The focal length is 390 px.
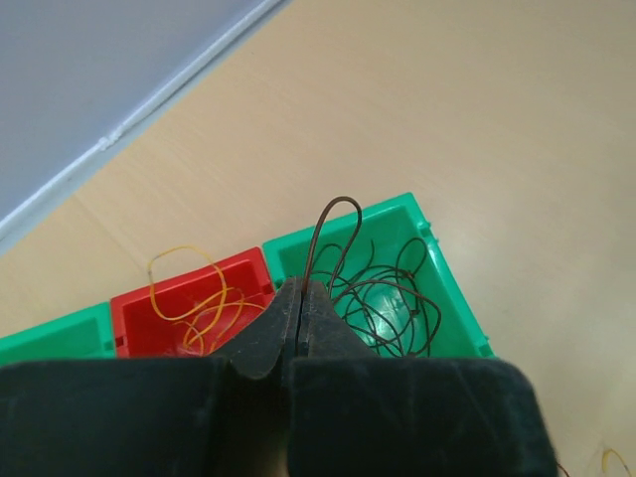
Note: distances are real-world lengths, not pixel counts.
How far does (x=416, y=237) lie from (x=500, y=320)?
116 mm

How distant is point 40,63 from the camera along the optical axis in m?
0.358

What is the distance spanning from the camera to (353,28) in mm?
465

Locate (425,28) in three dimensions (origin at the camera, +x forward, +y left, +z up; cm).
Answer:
(45.3, -12.3, 25.3)

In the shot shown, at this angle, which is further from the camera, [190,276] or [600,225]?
[600,225]

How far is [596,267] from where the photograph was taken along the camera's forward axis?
1.093 ft

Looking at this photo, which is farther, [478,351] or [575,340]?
[575,340]

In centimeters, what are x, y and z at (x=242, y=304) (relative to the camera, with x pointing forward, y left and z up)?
(33.6, 6.7, -5.2)

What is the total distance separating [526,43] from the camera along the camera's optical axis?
0.428 meters

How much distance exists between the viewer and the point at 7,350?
28.6 centimetres

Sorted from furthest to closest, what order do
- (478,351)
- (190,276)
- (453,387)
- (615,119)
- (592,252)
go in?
(615,119)
(592,252)
(190,276)
(478,351)
(453,387)

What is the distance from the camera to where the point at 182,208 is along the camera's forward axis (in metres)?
0.402

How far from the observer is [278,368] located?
0.215 ft

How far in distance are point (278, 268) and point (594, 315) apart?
0.866 feet

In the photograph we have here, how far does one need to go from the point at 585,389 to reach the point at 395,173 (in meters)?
0.244

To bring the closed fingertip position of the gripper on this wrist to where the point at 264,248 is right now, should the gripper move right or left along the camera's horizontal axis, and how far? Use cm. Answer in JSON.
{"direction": "left", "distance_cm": 3.5}

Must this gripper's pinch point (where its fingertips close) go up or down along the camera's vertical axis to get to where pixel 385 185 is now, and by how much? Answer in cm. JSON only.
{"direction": "up", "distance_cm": 7.4}

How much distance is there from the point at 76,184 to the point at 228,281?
0.271m

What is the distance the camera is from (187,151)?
428mm

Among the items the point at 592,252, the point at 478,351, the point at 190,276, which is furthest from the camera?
the point at 592,252

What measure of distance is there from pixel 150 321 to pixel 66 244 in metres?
0.180

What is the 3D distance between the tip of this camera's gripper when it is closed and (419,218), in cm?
15.9

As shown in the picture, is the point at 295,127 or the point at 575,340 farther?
the point at 295,127

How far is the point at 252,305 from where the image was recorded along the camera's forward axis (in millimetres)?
336

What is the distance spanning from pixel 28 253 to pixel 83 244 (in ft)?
0.204

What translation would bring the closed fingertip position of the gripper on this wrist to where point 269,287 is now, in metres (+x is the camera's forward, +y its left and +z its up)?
(0.130, 0.031, -0.015)

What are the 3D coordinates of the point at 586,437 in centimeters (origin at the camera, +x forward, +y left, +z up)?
(29.0, -20.0, -14.6)
